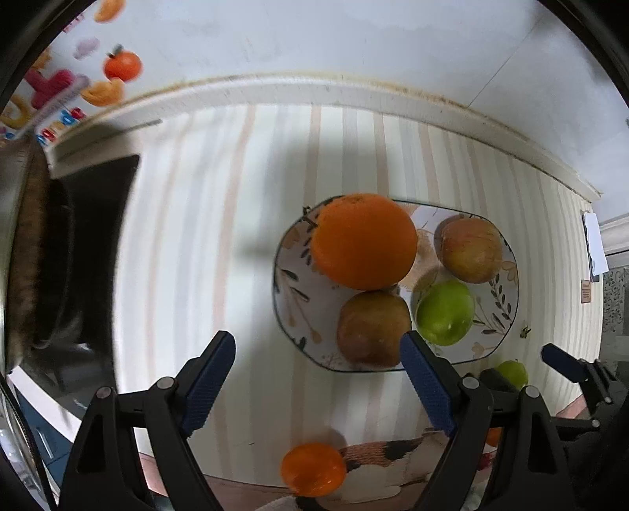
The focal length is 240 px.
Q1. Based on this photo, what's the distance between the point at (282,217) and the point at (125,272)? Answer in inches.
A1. Around 7.9 inches.

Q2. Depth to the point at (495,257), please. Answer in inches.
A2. Around 6.9 inches.

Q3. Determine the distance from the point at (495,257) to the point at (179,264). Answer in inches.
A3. Around 12.3 inches.

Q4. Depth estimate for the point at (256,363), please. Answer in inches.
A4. Around 8.6 inches.

